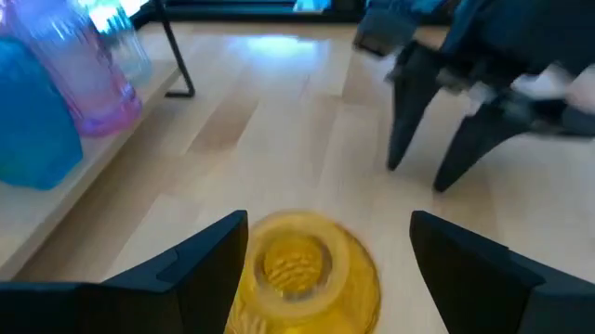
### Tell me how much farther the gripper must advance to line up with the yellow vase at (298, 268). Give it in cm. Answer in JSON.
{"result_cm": 7.8}

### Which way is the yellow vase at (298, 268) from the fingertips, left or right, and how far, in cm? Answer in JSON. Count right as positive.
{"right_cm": -1.1}

